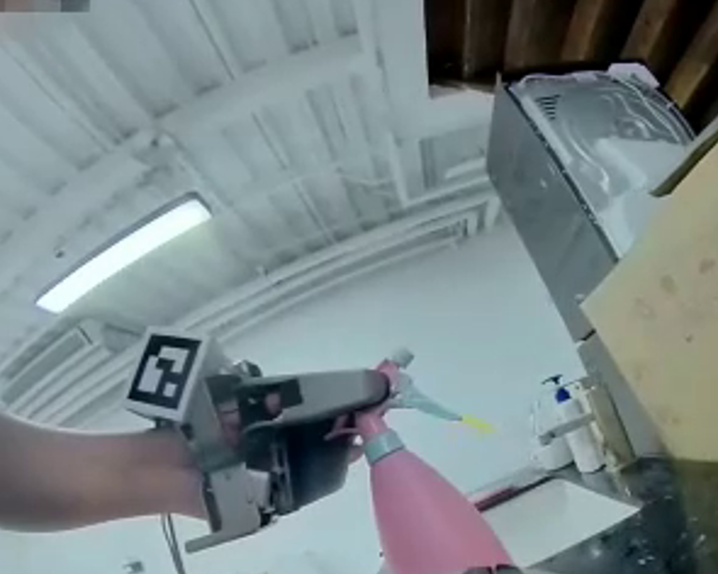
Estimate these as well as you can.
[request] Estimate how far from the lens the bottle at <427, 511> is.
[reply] 8.3 inches
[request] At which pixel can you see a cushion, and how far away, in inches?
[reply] not in the image
